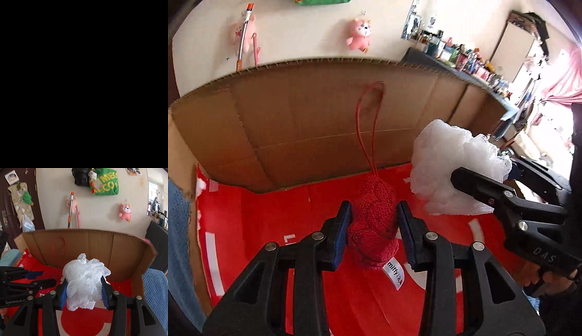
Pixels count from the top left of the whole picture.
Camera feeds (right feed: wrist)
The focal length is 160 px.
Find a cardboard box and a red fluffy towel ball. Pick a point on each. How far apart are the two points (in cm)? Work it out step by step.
Cardboard box: at (312, 121), depth ≈ 10.9 cm
Red fluffy towel ball: at (372, 225), depth ≈ 9.6 cm
Difference across the image ≈ 8.3 cm
Depth difference = 10.9 - 9.6 = 1.3 cm
Distance = √(difference across the image² + depth difference²) = √(8.3² + 1.3²) = 8.4 cm
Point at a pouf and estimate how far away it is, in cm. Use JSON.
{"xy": [450, 168], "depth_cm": 11.2}
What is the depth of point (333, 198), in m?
0.174
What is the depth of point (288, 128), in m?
0.104
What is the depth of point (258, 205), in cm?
13.9
